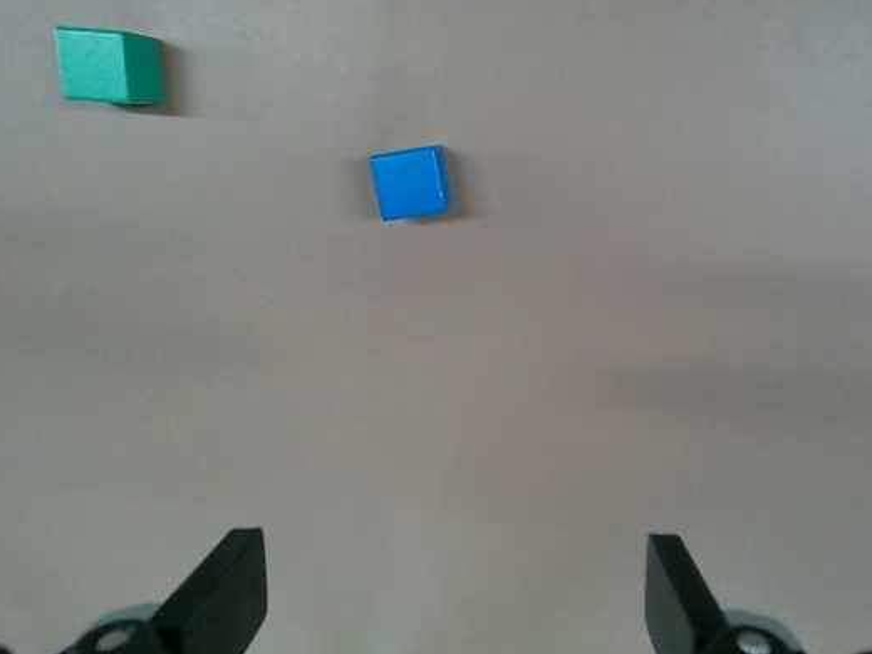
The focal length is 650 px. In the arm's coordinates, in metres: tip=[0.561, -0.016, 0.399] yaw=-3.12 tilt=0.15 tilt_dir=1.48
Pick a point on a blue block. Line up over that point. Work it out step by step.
Blue block: at (410, 175)
Spot straight below the gripper: (495, 259)
Offset right in the image ≈ -0.061 m
Offset up in the image ≈ 0.073 m
Image right, in the arm's axes = (cos(yaw), sin(yaw)) = (cos(-3.12), sin(-3.12)) = (-1.000, -0.022)
Image up, in the arm's axes = (-sin(yaw), cos(yaw)) = (0.022, -1.000)
Move = offset right · image right + offset up · image up = -0.061 · (-1.000, -0.022) + 0.073 · (0.022, -1.000) = (0.063, -0.072) m
Goal = tip + move = (0.561, -0.016) + (0.063, -0.072) = (0.624, -0.088) m
Distance to move = √(0.063² + (-0.072)²) = 0.096 m
Lined up to begin with (within 0.02 m)? 0.096 ≥ 0.02, so no
